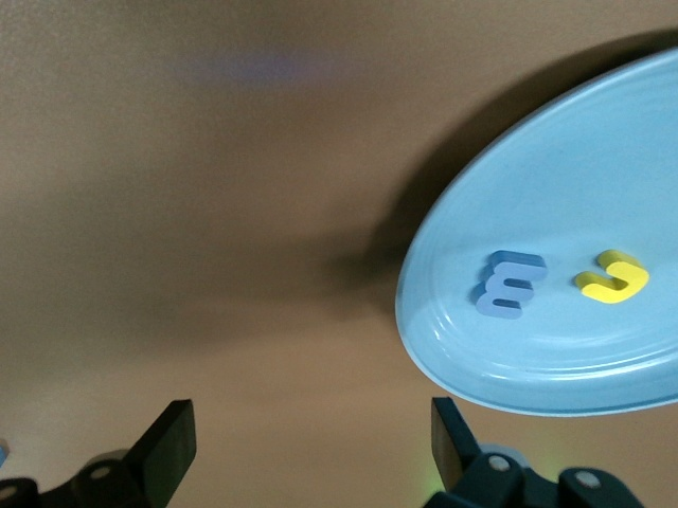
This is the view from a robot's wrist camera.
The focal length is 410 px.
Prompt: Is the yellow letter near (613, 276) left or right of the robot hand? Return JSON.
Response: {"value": "right"}

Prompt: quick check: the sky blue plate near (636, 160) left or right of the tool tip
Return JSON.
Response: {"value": "right"}

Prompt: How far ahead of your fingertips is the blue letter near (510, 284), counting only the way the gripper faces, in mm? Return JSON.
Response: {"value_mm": 28}

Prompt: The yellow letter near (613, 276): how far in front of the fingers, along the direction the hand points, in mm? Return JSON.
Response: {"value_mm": 28}

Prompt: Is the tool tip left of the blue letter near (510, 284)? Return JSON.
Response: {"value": true}

